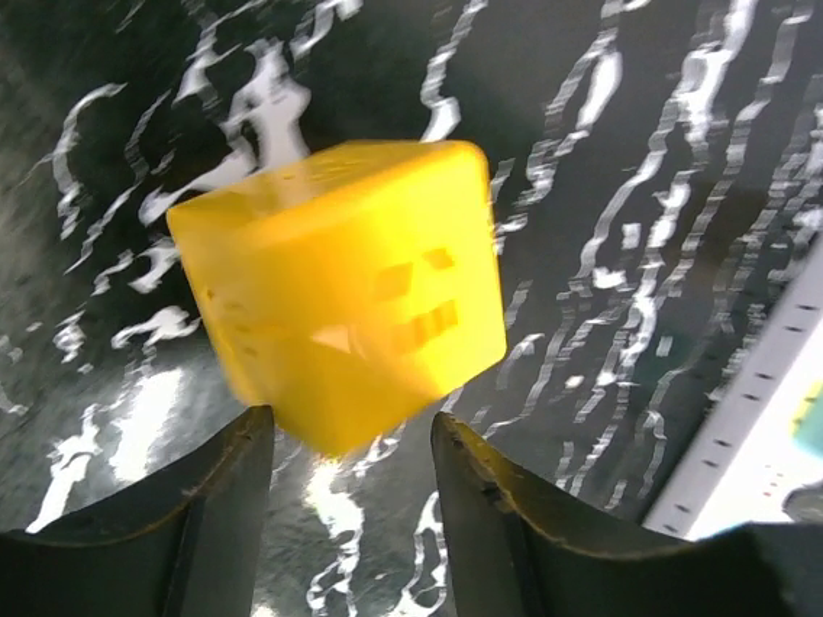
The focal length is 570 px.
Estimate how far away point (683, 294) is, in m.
0.273
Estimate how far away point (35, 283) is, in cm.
15.0
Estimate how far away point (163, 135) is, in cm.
15.2
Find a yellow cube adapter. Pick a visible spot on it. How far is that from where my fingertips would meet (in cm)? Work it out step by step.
Where the fingertips would meet: at (354, 426), depth: about 14.9 cm
Yellow cube adapter: at (341, 268), depth: about 12.1 cm
Ahead = object depth - fingertip depth = 12.1 - 14.9 = -2.8 cm
Right of the fingertips: about -0.2 cm
Down from the fingertips: about -3.7 cm
Straight-line distance = sqrt(ahead^2 + right^2 + down^2) = sqrt((-2.8)^2 + (-0.2)^2 + (-3.7)^2) = 4.6 cm
